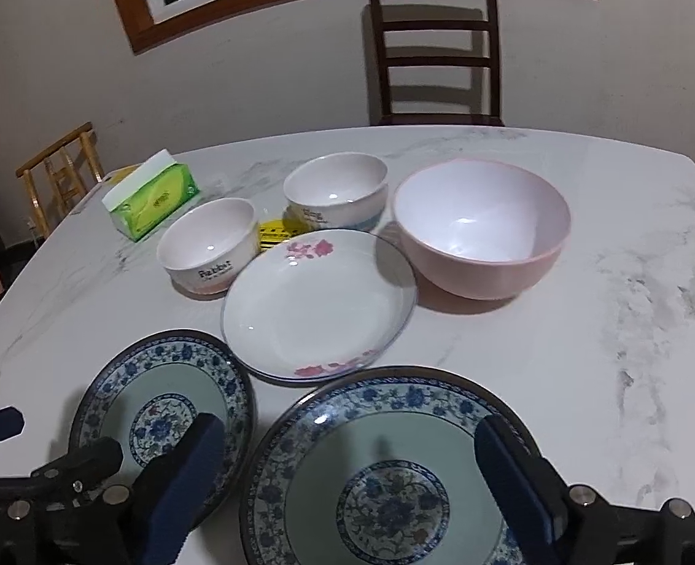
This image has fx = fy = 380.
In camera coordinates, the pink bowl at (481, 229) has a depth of 362 mm.
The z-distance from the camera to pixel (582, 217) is 382 mm.
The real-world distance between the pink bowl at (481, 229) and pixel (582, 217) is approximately 148 mm.
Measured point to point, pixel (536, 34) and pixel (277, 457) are 1233 mm apart.
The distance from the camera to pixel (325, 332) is 327 mm.
